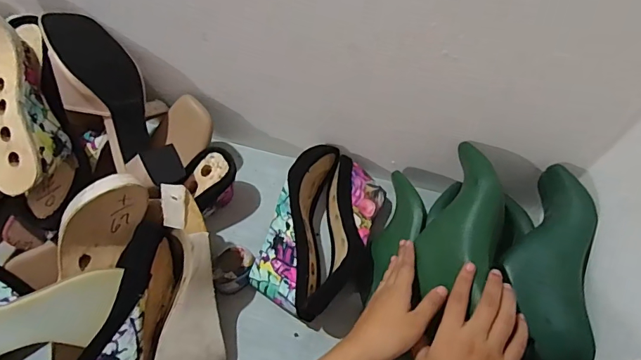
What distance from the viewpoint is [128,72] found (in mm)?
523

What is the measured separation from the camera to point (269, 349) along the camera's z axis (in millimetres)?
519

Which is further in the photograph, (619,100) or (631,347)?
(619,100)

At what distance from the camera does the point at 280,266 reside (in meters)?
0.525

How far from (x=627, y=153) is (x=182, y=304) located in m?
0.505

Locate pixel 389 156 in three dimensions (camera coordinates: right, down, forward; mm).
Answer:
(98, -34, 600)

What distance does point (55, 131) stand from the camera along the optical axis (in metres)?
0.477

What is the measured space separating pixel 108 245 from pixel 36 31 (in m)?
0.262

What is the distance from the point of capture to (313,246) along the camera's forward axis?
55.4 centimetres

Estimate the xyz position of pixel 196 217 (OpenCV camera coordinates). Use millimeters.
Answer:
(-136, 41, 461)

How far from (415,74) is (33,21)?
1.468 feet

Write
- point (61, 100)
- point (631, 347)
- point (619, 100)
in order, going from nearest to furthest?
point (631, 347) < point (619, 100) < point (61, 100)

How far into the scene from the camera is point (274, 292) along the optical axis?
518 millimetres

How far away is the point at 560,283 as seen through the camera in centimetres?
45.0

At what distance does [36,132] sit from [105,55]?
0.128 meters

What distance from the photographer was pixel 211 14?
0.479 meters

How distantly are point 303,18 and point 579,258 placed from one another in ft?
1.293

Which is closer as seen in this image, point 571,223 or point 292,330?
point 571,223

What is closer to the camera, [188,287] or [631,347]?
[631,347]

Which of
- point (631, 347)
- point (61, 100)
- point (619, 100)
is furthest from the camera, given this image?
point (61, 100)

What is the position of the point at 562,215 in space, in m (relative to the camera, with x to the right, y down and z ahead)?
(0.275, 0.040, 0.478)

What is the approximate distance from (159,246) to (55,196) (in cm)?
13.4

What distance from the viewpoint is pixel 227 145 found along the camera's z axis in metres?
0.667
